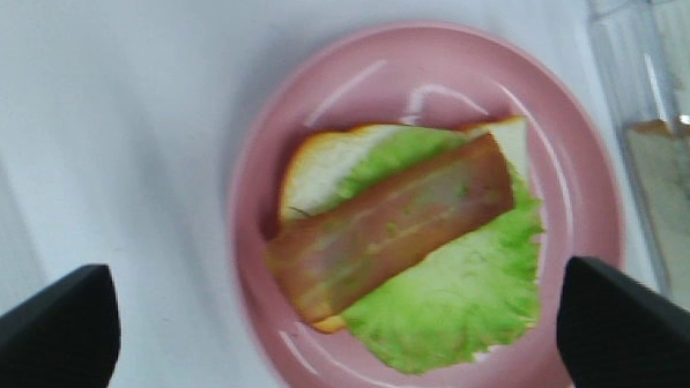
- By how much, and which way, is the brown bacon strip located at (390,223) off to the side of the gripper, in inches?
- right by 1.0 in
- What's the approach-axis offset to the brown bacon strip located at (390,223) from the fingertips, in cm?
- 12.9 cm
